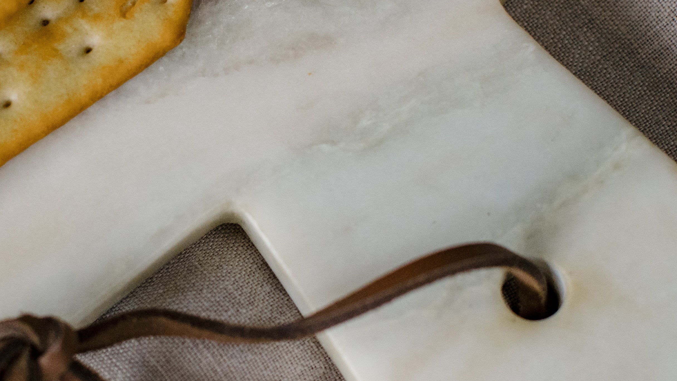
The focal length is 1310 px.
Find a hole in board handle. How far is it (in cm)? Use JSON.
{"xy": [531, 299], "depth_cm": 28.2}
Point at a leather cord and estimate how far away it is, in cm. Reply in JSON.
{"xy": [58, 348], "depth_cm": 25.6}
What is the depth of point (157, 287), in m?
0.309
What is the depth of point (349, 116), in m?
0.293
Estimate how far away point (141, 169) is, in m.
0.290
